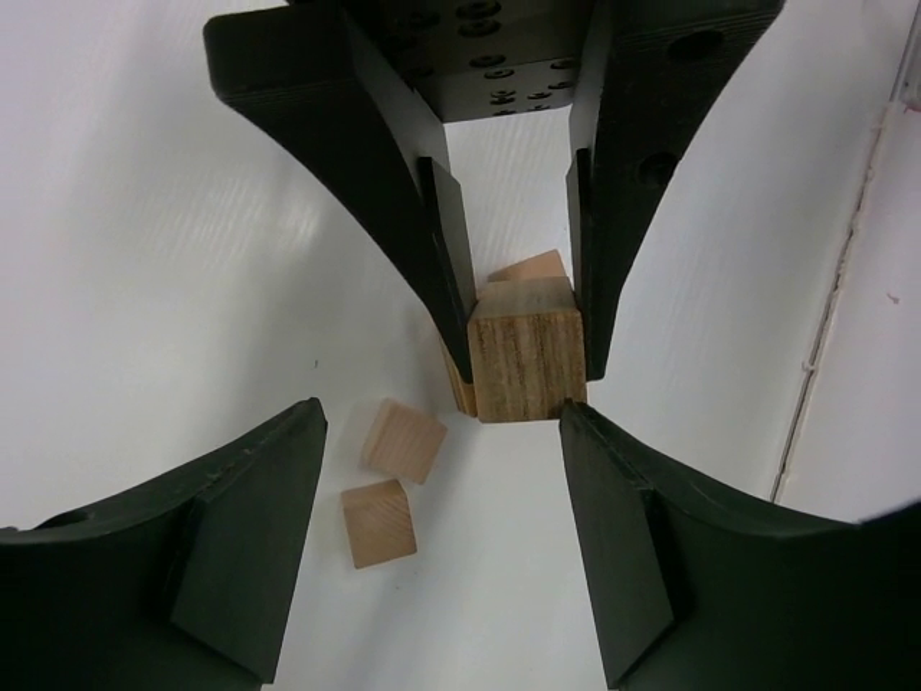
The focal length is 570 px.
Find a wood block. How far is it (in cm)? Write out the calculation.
Position in the image: (525, 323)
Opposite edges: (472, 354), (583, 345)
Span in pixels = √((583 − 472)² + (354 − 345)²) = 111 px
True span ≈ 2.9 cm
Depth = focal length × true span ÷ span in pixels = 570 × 2.9 ÷ 111 = 14.9 cm
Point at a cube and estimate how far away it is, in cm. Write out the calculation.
Position in the image: (405, 439)
Opposite edges: (389, 474), (417, 411)
Span in pixels = √((417 − 389)² + (474 − 411)²) = 69 px
True span ≈ 3.2 cm
Depth = focal length × true span ÷ span in pixels = 570 × 3.2 ÷ 69 = 26.4 cm
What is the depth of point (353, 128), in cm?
9.7
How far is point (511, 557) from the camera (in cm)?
30.5
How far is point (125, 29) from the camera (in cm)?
25.8
